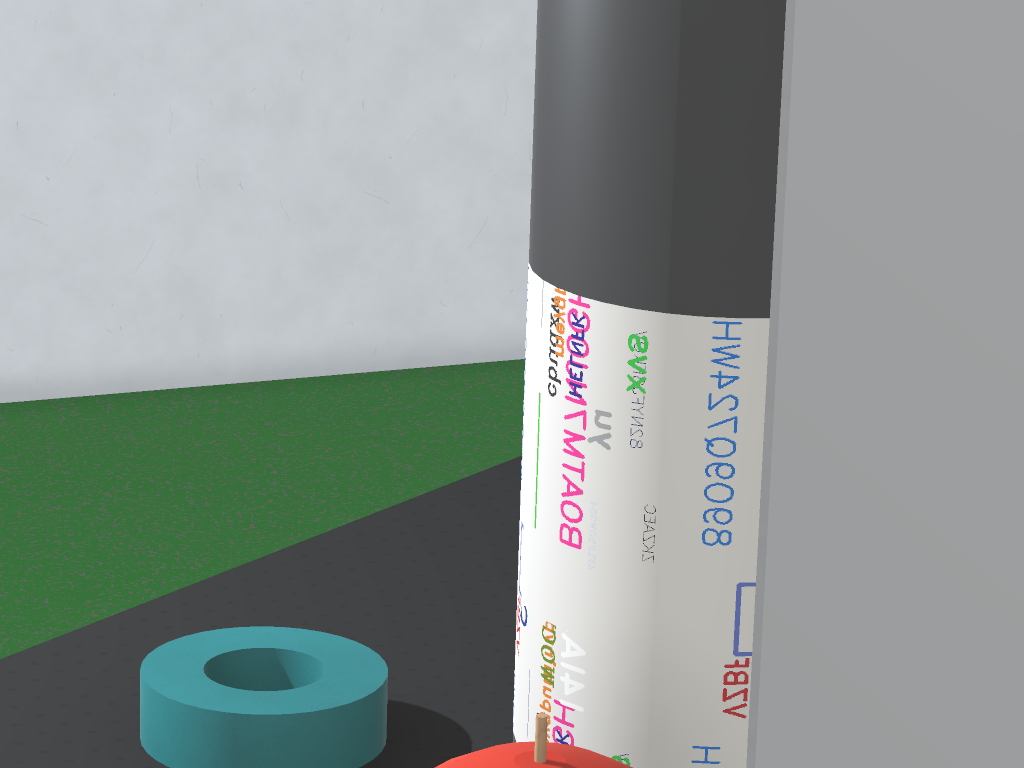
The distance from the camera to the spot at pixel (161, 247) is 353.4 centimeters.
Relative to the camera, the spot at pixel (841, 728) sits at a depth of 70.4 centimeters.
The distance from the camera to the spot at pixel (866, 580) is 69.4 centimeters.
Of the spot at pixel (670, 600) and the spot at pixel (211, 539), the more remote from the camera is the spot at pixel (211, 539).
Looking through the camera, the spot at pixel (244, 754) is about 96.4 centimeters away.
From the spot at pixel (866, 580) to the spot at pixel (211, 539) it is 248.8 centimeters.
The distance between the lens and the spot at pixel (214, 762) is 96.7 centimeters.
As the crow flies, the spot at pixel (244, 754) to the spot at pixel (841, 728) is 29.3 centimeters.
